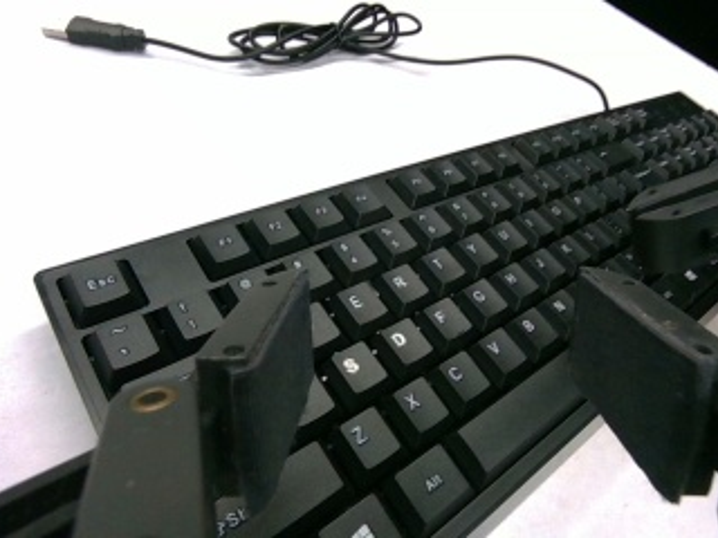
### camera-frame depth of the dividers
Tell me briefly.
I can't find the dividers in this picture.

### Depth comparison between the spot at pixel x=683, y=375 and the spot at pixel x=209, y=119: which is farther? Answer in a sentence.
In terms of distance to the camera, between the spot at pixel x=683, y=375 and the spot at pixel x=209, y=119 the larger belongs to the spot at pixel x=209, y=119.

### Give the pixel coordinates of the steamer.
I don't see the steamer anywhere in the frame.

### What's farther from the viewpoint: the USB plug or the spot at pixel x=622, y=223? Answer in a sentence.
Of the USB plug and the spot at pixel x=622, y=223, the camera is farther from the USB plug.

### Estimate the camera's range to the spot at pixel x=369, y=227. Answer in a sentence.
The spot at pixel x=369, y=227 has a depth from the camera of 18.0 cm.

